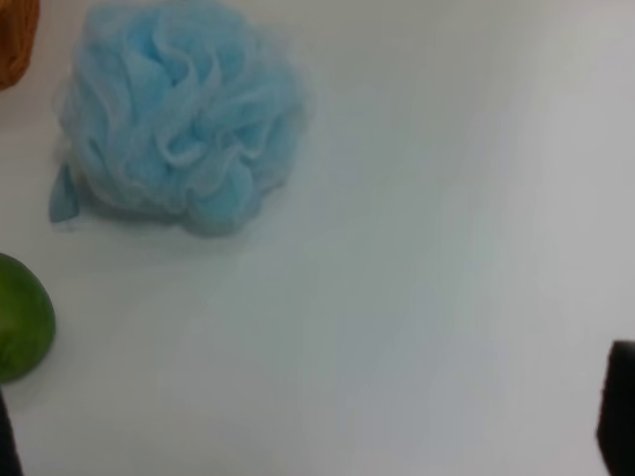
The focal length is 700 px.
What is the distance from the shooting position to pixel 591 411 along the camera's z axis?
0.303m

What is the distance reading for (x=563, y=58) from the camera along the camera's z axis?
428 millimetres

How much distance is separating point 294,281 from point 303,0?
0.718 feet

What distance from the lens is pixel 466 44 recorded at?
43.9cm

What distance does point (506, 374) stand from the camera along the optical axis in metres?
0.314

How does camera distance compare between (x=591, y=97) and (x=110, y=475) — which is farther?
(x=591, y=97)

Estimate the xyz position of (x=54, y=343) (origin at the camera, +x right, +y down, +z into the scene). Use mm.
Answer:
(-123, 49, 335)

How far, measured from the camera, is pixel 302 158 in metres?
0.390

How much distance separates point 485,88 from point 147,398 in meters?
0.258

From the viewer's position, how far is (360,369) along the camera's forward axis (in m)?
0.318

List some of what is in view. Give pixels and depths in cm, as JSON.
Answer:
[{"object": "pouf", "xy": [181, 116], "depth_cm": 31.2}]

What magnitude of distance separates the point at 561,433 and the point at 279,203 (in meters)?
0.177

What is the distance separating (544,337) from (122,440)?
19.3 centimetres

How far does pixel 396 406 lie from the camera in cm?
30.7

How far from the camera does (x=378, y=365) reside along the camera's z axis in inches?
12.54

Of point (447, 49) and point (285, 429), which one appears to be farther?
point (447, 49)

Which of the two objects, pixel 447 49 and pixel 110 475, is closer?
pixel 110 475

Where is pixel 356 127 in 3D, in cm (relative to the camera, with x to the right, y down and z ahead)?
(2.3, -6.4, 40.4)
